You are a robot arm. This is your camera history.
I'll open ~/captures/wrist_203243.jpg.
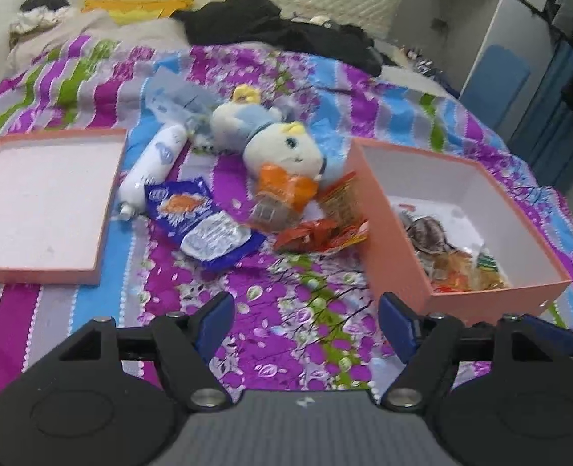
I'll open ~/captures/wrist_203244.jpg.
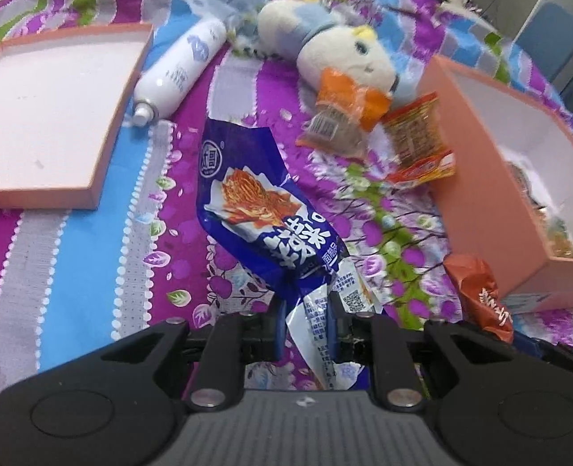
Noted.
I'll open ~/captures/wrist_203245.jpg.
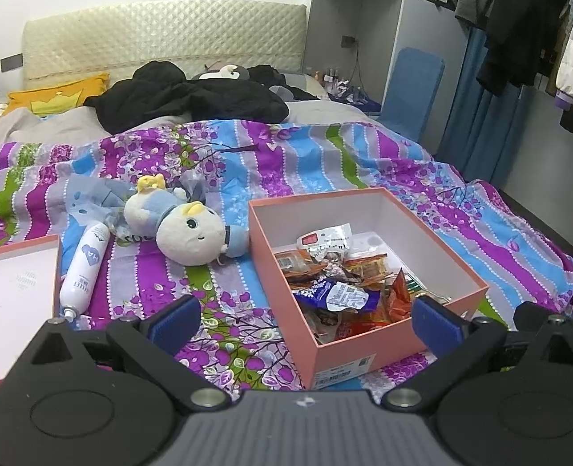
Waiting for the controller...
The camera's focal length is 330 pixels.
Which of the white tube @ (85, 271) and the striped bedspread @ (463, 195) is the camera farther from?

the striped bedspread

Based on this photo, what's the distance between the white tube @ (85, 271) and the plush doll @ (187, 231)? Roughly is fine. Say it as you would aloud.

eight inches

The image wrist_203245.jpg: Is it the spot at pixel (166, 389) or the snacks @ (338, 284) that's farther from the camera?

the snacks @ (338, 284)

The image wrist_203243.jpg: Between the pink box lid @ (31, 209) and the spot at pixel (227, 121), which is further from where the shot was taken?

the spot at pixel (227, 121)

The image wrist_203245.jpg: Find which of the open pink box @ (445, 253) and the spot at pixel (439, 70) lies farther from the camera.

the spot at pixel (439, 70)

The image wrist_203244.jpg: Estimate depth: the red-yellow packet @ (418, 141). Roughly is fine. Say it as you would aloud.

sixteen inches

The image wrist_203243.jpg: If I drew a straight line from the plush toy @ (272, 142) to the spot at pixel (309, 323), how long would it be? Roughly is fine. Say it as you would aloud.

twelve inches

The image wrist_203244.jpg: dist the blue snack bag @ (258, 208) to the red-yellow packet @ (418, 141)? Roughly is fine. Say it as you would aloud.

thirteen inches

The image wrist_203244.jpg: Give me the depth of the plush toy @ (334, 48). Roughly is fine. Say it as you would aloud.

fifteen inches

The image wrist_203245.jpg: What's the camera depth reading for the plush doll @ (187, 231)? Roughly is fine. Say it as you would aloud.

twenty-three inches

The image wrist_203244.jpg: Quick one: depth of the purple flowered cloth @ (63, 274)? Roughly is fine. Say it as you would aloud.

nine inches

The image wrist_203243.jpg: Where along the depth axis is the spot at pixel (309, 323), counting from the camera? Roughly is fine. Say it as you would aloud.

sixteen inches

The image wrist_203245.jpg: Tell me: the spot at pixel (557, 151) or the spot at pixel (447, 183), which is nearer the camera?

the spot at pixel (447, 183)

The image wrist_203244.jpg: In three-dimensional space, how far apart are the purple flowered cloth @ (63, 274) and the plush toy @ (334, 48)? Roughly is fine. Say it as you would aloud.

sixteen inches

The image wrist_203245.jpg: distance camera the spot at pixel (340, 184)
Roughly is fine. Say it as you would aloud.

thirty-eight inches

